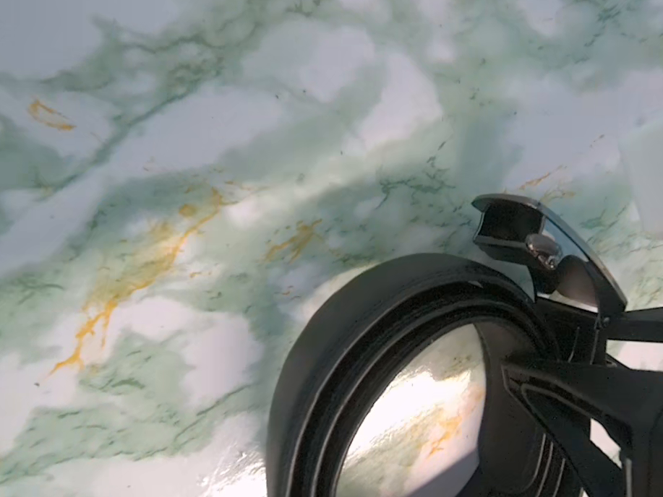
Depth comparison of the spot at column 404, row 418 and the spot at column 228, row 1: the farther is the spot at column 404, row 418.
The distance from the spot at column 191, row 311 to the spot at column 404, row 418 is 0.098 meters.
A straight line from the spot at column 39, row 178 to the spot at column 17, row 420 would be 0.074 meters long.
